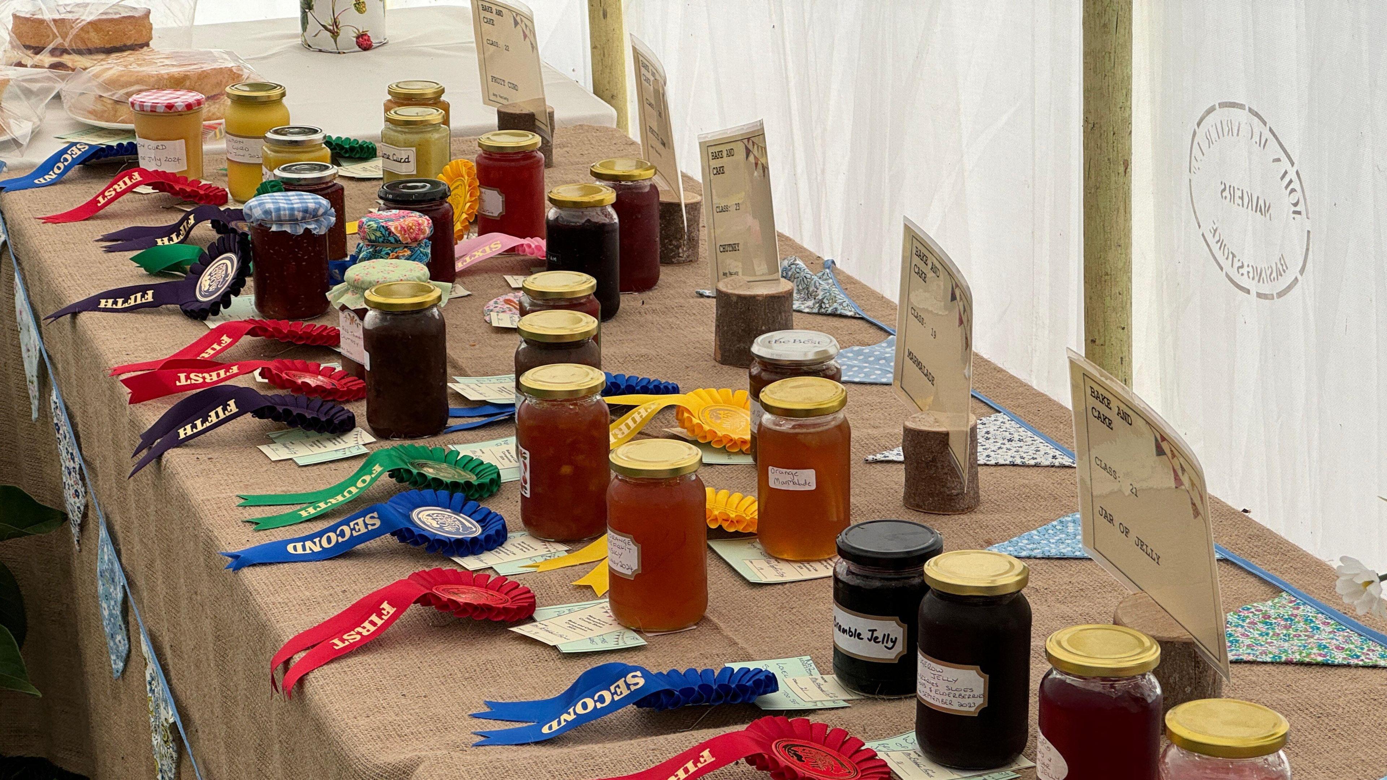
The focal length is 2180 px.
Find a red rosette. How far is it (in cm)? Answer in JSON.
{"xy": [475, 594], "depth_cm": 145.4}
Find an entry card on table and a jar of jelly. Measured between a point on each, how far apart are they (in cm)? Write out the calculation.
Entry card on table: pixel (1144, 505), depth ≈ 131.4 cm
Jar of jelly: pixel (974, 661), depth ≈ 123.2 cm
Offset across the image ≈ 14.1 cm
Depth offset = 131.4 − 123.2 = 8.2 cm
Total distance = √(offset across the image² + depth offset²) = √(14.1² + 8.2²) = 16.3 cm
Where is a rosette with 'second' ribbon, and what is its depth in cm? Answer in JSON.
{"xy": [616, 696], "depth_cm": 132.4}
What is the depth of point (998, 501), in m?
1.636
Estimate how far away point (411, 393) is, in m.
1.715
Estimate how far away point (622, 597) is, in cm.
143.3
